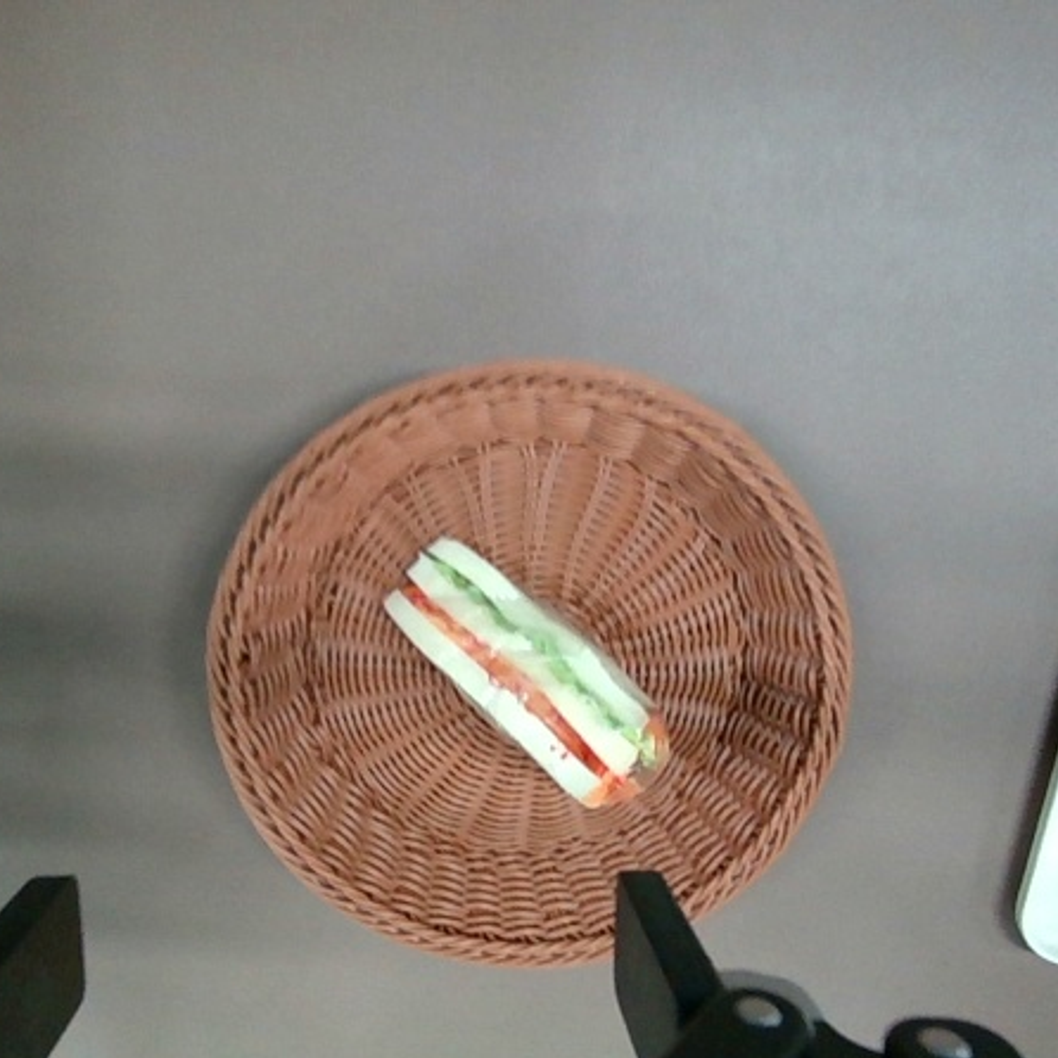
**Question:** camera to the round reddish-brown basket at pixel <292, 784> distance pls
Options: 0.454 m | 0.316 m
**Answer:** 0.454 m

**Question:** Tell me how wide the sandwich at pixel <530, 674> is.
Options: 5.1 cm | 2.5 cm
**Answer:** 5.1 cm

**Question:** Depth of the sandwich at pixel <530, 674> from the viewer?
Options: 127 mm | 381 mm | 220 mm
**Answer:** 381 mm

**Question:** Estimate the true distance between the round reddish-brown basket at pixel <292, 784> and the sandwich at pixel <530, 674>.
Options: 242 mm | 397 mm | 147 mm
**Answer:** 147 mm

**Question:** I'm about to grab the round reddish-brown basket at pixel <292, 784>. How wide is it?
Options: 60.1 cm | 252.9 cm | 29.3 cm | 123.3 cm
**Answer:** 29.3 cm

